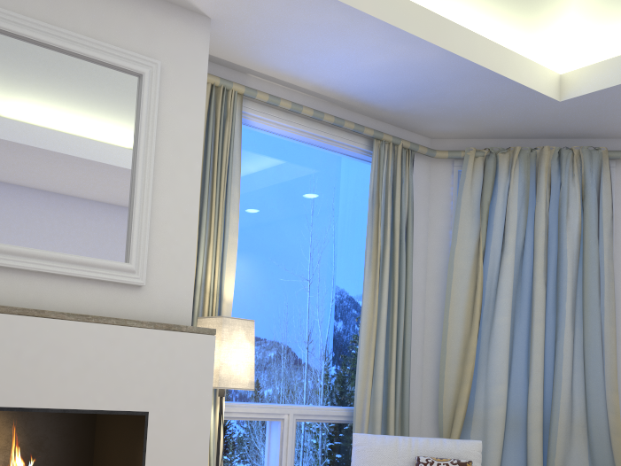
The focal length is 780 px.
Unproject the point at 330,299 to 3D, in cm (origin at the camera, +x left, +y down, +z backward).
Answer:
(-11, 38, -442)

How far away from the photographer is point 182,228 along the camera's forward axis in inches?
130

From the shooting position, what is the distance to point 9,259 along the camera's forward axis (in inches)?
110

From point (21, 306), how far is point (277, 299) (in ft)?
5.34

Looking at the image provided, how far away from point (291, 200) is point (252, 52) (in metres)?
0.84

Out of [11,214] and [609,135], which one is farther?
[609,135]

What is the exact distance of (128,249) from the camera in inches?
122

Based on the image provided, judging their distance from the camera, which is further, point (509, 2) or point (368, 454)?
point (509, 2)

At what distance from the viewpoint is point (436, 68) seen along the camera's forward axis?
3.99 metres

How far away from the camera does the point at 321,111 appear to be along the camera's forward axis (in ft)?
14.6

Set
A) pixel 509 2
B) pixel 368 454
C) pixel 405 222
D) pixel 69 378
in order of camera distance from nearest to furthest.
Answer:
1. pixel 69 378
2. pixel 368 454
3. pixel 509 2
4. pixel 405 222

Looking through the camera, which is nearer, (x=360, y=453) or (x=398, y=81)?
(x=360, y=453)

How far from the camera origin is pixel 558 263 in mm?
4663

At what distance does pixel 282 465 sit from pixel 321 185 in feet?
5.13

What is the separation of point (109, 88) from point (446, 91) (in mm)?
1879

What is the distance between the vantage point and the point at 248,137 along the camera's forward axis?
13.7 feet

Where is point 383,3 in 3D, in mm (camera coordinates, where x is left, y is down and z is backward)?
(-308, -979, -3536)

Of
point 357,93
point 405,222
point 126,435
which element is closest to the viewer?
point 126,435

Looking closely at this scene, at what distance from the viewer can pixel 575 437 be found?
4478mm

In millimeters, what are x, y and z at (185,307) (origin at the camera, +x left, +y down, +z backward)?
(526, 314, -3265)

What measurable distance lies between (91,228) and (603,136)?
3.22 m

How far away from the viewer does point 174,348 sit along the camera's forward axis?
3090 mm

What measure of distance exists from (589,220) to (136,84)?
2.78 m
